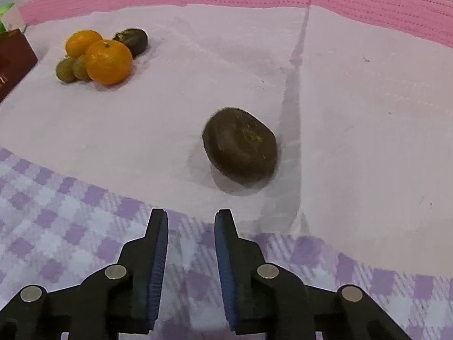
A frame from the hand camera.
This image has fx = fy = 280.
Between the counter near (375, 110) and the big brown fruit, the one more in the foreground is the big brown fruit.
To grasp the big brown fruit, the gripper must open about 44 mm.
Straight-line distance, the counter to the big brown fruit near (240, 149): 109 mm.
